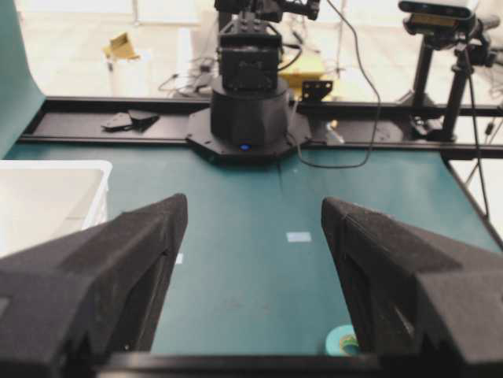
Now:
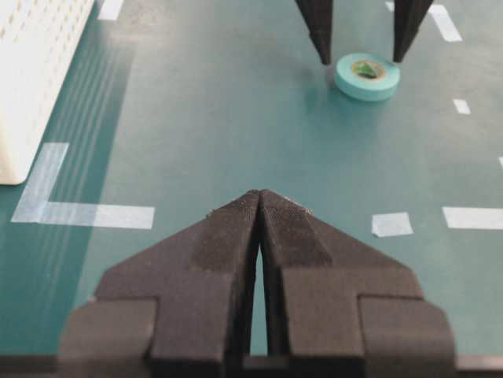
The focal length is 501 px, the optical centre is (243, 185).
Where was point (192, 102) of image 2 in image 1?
out of view
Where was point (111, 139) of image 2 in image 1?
out of view
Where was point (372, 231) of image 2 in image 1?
out of view
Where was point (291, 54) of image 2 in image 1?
[286, 328]
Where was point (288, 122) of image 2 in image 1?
out of view
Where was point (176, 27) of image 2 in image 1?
[182, 303]
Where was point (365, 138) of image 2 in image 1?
out of view
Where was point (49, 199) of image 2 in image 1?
out of view
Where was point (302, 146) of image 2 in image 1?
out of view
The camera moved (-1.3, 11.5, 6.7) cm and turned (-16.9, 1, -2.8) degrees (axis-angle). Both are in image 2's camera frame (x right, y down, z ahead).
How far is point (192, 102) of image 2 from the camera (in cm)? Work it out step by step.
Same point in image 1: out of view, so can't triangulate
Depth ≈ 41.2 cm
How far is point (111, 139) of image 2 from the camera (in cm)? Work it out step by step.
Same point in image 1: out of view, so can't triangulate
Depth ≈ 37.6 cm
